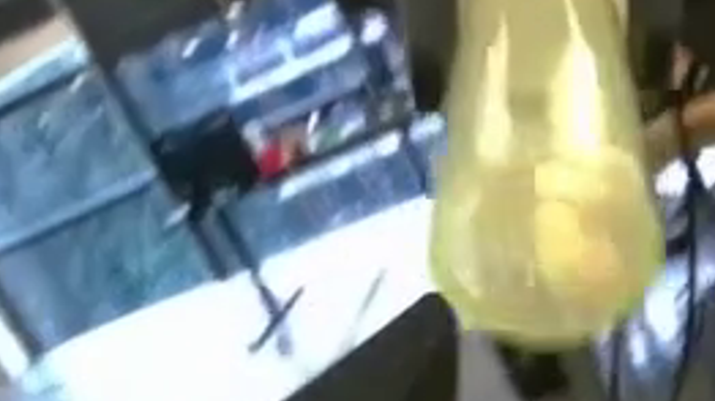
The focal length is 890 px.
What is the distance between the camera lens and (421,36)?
0.419 ft

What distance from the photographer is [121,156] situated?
4810 millimetres

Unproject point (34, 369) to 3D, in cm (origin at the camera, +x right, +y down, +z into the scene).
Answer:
(-173.5, 92.4, 520.6)

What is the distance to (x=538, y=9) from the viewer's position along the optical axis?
0.367 ft

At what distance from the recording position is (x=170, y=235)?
16.076ft

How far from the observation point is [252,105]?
4443 mm

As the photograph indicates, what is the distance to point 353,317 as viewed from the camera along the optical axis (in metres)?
4.14

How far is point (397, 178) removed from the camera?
176.52 inches

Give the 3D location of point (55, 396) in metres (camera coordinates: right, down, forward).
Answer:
(-1.532, 1.018, 4.923)

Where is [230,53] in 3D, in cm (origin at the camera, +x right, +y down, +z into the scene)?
(-59.5, -72.2, 444.9)

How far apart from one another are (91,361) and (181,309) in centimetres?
64.6

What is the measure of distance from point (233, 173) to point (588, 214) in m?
4.46

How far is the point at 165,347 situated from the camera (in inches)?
197.12

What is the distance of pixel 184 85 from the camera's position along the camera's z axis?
4547mm
